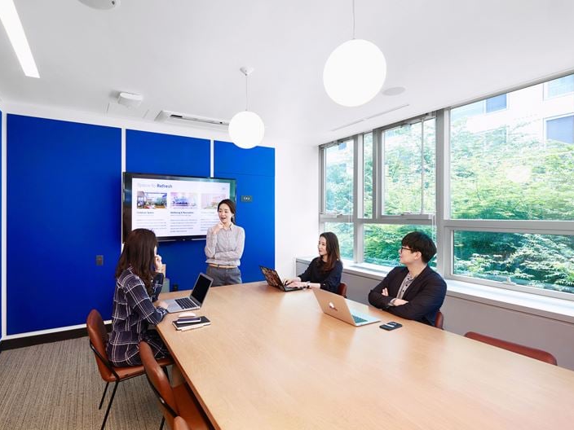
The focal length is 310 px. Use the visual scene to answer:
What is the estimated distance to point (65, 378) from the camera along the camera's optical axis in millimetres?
2783

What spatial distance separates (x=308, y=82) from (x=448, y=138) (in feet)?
6.40

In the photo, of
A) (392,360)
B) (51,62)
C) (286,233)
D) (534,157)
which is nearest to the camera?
(392,360)

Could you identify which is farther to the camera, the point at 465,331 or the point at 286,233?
the point at 286,233

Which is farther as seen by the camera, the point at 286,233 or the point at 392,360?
the point at 286,233

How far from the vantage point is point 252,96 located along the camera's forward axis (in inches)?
131

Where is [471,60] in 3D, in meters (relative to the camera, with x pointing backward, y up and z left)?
(-2.63, 1.26, -1.50)

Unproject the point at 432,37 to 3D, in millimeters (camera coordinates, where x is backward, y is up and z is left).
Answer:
(-2265, 1262, -1026)

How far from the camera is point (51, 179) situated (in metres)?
3.58

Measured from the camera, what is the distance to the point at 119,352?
1.96 m

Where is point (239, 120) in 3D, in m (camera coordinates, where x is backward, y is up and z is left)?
(-2.53, 0.77, 0.39)

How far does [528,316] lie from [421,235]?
125cm

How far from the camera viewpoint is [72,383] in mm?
2688

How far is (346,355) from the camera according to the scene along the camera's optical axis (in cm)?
159

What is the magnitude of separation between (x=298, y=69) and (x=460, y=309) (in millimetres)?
2813

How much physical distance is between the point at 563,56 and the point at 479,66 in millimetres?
586

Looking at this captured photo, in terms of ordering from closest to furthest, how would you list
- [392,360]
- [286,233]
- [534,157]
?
[392,360] → [534,157] → [286,233]

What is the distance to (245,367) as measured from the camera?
4.76 feet

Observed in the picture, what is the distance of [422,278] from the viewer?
2.37 meters

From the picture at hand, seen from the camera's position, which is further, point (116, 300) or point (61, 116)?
point (61, 116)

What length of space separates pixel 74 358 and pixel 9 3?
10.4 ft

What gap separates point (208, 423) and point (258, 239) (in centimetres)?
361

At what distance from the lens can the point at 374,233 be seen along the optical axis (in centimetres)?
480
